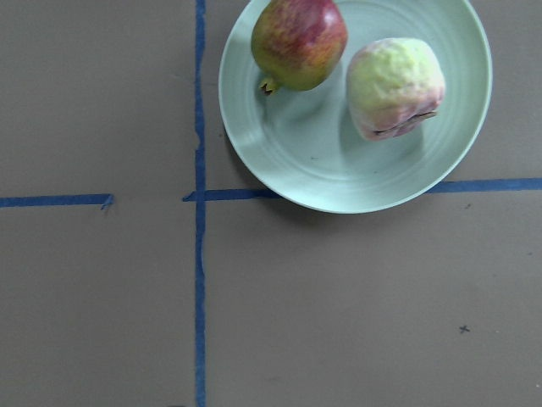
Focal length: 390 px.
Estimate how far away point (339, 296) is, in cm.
35.9
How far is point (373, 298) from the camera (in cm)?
35.5
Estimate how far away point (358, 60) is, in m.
0.292
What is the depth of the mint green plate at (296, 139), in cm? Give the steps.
Real span ≈ 22.4 cm
Edge pixels: (220, 106), (487, 106)
Span in pixels = 487 - 220 = 267 px
Distance from the camera = focal length · real span / span in pixels = 390 · 22.4 / 267 = 32.7 cm
